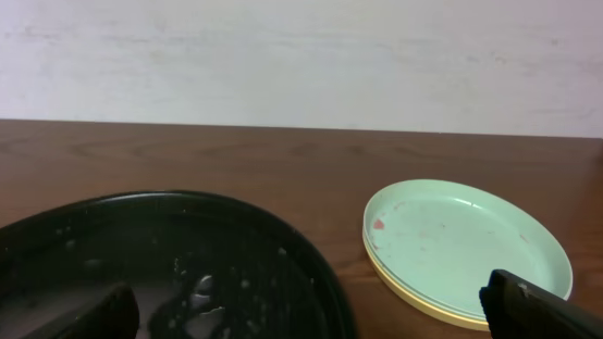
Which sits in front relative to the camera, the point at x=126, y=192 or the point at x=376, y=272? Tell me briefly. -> The point at x=376, y=272, it seems.
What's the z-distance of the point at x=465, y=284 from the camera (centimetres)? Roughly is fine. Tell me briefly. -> Looks like 31 centimeters.
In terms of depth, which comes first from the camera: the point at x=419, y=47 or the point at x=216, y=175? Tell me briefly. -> The point at x=216, y=175, I think.
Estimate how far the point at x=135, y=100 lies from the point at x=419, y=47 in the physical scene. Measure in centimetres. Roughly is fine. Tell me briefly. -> My estimate is 47 centimeters.
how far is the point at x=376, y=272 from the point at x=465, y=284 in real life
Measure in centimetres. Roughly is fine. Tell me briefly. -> Around 8 centimeters, point to point.
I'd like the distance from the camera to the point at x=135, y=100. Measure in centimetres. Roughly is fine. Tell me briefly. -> That's 59 centimeters.
